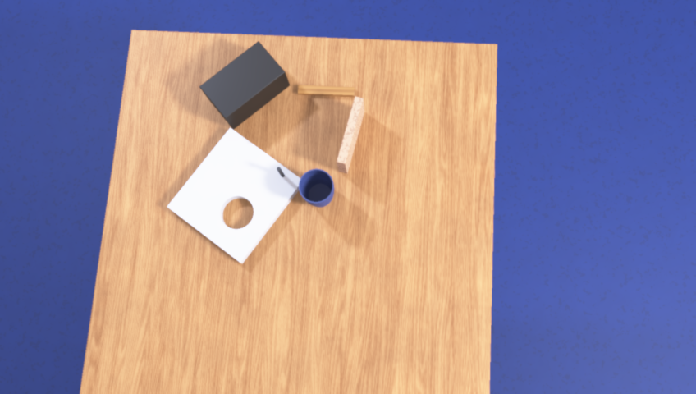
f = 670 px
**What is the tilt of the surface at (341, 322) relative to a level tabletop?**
0°

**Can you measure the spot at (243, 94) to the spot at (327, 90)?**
12.4 cm

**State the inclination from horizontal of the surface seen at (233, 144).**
0°

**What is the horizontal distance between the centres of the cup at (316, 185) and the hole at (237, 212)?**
11.9 cm

